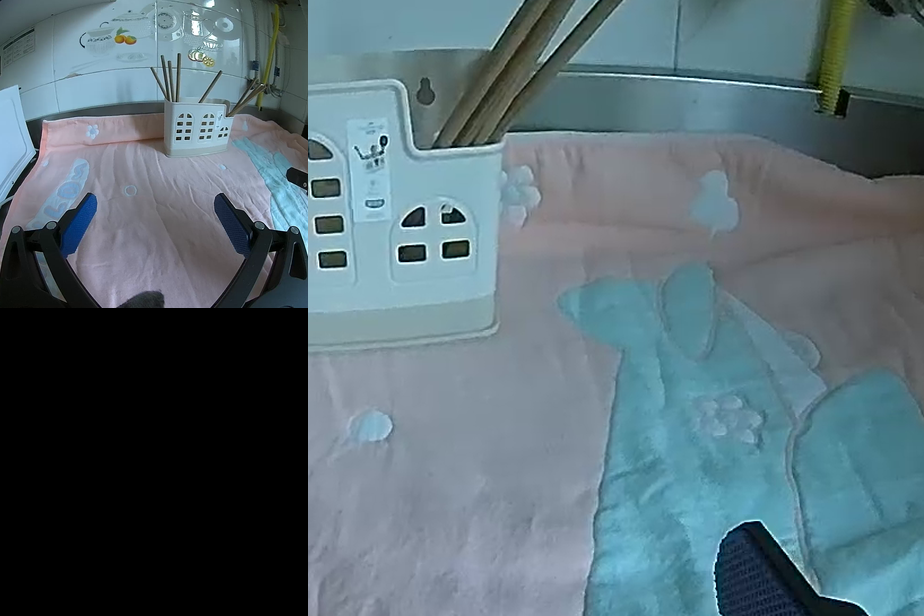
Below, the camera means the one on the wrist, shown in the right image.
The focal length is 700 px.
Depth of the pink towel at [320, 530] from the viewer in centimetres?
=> approximately 24.4 cm
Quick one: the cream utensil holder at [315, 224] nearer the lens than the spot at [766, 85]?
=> yes
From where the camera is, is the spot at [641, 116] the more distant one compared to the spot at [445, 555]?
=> yes
